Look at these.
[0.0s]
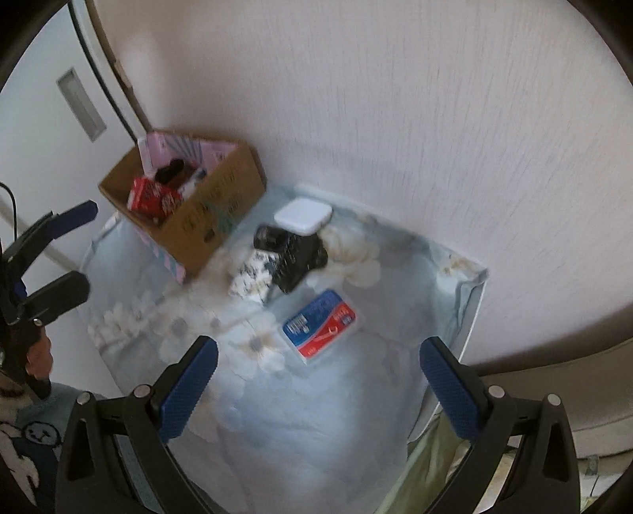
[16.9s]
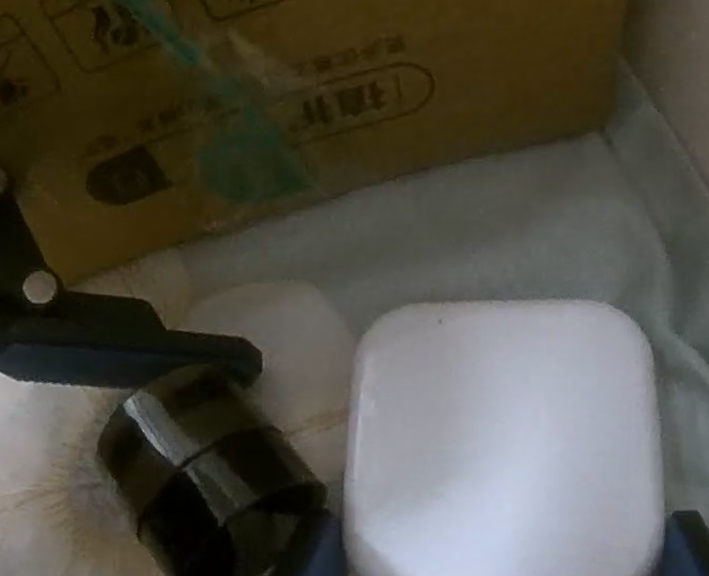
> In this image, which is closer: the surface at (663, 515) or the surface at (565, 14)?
The surface at (663, 515)
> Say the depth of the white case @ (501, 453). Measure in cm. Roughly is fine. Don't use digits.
Eleven centimetres
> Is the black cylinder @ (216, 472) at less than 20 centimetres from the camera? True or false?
True
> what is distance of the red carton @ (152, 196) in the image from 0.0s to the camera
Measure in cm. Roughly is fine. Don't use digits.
Twenty-seven centimetres
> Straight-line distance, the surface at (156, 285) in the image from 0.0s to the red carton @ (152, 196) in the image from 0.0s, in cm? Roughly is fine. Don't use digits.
Thirteen centimetres
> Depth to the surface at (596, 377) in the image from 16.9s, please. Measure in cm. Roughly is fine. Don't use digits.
Twelve centimetres
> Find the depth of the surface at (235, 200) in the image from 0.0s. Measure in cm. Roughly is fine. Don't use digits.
Twenty-nine centimetres
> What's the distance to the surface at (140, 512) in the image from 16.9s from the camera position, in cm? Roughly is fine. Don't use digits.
Eleven centimetres
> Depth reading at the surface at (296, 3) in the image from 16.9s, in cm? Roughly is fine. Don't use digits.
Twelve centimetres
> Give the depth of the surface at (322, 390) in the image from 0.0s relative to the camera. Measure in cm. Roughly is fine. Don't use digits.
Twenty-one centimetres
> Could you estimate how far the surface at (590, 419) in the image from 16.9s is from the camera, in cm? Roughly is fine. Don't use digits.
Eleven centimetres
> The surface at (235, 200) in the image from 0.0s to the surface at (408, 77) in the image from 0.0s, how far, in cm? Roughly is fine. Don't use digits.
Twenty-four centimetres
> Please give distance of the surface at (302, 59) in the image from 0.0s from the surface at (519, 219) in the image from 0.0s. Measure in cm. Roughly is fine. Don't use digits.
Twenty-three centimetres
